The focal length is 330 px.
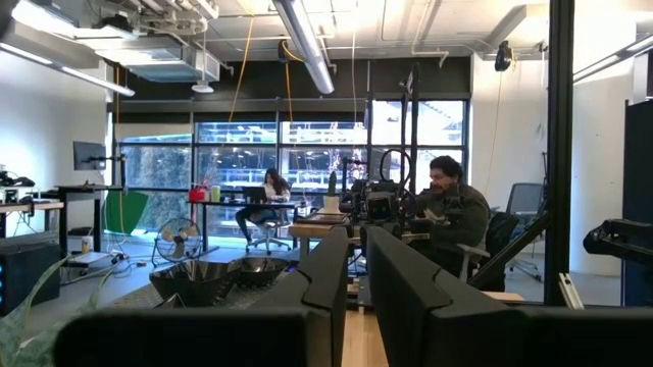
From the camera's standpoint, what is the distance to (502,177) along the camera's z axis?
155.83 inches

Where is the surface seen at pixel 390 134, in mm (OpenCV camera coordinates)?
(808, -691, 4338)

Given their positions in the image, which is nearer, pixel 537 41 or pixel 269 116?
pixel 537 41

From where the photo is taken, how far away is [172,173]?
15.858 feet

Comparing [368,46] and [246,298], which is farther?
[368,46]

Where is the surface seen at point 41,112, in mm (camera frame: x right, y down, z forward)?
(-3234, -834, 3676)

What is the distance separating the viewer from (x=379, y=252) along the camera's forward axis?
0.089m

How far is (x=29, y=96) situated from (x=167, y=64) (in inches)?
59.60

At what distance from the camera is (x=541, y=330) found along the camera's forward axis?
0.035m

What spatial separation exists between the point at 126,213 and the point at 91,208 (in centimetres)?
50.6

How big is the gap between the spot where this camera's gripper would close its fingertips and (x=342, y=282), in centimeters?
3.8

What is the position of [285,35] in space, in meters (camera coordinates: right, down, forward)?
(-0.520, -1.814, 3.935)

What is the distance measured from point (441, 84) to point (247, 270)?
14.162ft

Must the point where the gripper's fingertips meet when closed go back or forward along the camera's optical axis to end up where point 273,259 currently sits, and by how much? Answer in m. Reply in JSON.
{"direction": "forward", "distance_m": 0.428}

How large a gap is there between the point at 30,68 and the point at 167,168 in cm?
186.2

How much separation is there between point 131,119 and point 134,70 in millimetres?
768

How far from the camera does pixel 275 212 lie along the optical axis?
4.375 metres

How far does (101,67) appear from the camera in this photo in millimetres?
4439

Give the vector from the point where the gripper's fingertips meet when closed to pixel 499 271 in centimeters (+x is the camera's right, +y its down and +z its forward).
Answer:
(37.0, 17.0, 62.1)

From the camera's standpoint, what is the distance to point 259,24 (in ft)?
12.264

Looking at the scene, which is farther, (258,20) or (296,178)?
(296,178)

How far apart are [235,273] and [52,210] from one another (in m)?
3.957

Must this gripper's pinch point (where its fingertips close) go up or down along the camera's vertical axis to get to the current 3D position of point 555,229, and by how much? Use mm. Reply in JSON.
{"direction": "down", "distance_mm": 73}

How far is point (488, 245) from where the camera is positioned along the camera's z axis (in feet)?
7.499

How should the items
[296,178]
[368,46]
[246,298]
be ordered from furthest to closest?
1. [296,178]
2. [368,46]
3. [246,298]

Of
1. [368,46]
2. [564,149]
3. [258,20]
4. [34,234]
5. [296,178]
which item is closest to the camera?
[564,149]

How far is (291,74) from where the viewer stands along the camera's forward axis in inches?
182.66
